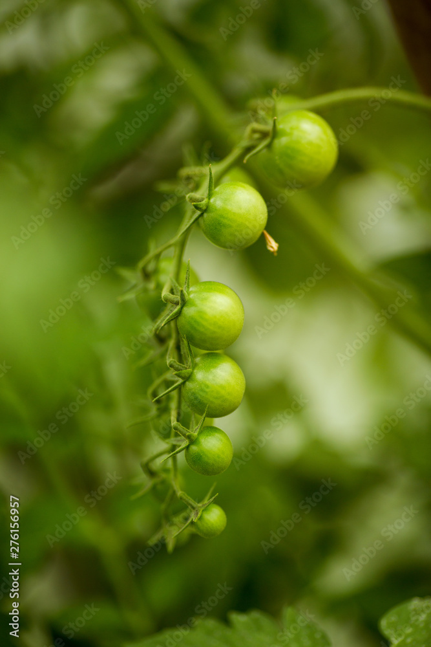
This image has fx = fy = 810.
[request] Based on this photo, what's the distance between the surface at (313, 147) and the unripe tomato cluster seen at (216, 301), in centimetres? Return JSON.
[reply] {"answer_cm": 6.4}
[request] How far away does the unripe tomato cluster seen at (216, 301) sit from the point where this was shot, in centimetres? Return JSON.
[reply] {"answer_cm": 22.8}
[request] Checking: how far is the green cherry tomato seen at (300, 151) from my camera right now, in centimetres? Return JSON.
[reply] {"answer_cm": 25.2}
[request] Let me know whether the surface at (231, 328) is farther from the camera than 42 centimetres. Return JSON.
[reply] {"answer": false}
